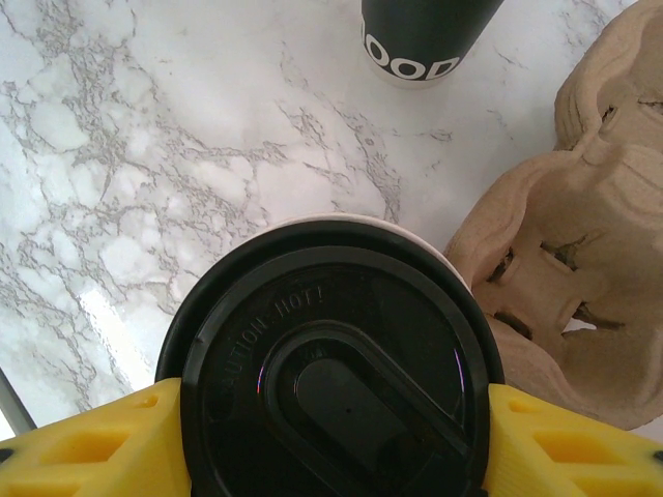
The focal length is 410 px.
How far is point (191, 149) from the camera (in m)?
0.240
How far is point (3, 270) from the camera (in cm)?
22.3
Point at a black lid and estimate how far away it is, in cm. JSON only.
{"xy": [335, 357], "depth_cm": 8.9}
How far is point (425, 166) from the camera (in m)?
0.243
